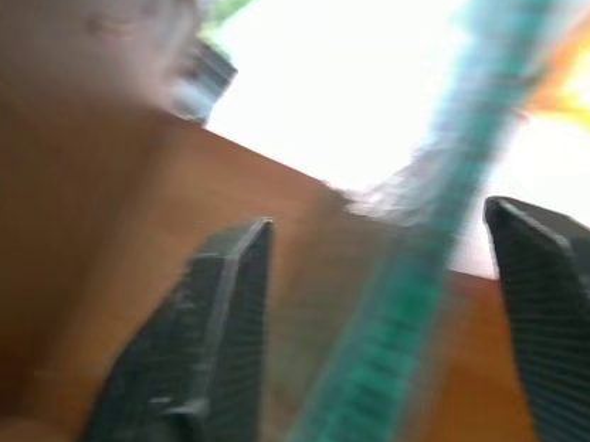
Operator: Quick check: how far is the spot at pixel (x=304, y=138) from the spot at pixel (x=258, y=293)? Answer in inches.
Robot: 17.4 in
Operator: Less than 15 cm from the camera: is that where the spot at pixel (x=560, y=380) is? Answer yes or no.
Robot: yes
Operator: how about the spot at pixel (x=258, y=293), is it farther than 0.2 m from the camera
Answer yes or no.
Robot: no
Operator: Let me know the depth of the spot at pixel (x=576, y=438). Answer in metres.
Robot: 0.068 m
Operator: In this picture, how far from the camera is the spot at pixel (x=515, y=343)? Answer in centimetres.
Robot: 8.7 cm
